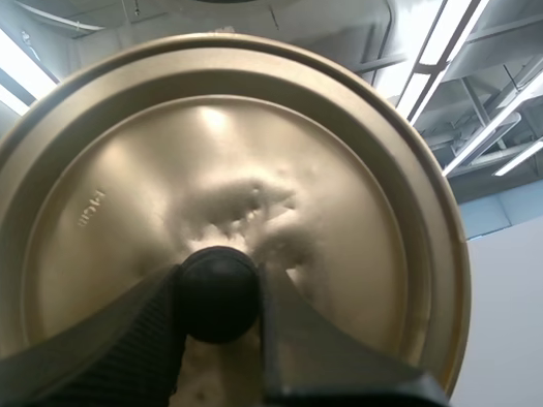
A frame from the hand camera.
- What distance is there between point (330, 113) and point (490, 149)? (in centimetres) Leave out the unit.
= 557.1
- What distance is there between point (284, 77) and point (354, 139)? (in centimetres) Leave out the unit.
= 3.4
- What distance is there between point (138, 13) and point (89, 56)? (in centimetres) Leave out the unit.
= 36.3
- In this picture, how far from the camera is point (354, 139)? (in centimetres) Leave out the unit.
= 14.9
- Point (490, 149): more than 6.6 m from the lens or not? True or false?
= false
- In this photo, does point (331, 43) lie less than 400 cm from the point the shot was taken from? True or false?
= true
